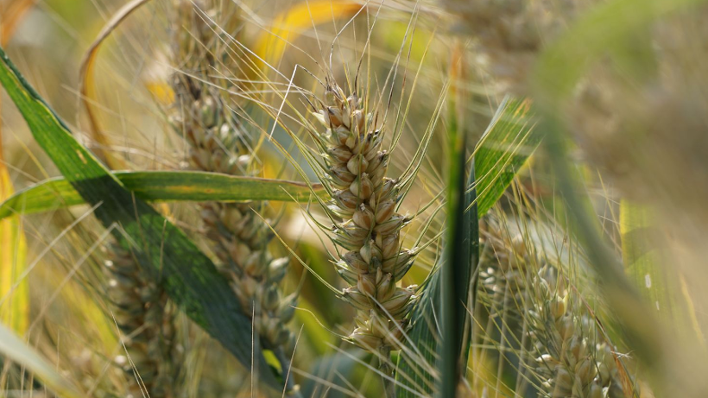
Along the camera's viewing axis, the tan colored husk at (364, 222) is 26.1 centimeters out.
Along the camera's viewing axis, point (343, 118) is 25.7 centimeters out.
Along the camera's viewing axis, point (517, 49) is 21.9 centimeters out.
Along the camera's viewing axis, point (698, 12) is 18.1 centimeters out.
